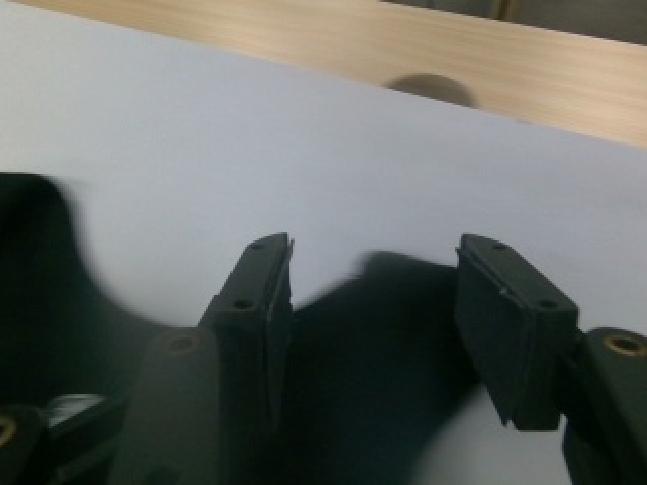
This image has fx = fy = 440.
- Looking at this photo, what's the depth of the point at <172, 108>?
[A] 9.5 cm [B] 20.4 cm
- [B]
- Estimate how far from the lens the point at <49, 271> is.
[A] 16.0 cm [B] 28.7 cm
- [A]
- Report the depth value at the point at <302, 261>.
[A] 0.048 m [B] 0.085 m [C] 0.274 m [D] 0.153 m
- [D]
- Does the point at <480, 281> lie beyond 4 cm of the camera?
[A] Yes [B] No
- [A]
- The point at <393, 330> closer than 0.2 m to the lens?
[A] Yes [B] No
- [A]
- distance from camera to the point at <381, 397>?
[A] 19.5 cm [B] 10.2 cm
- [B]
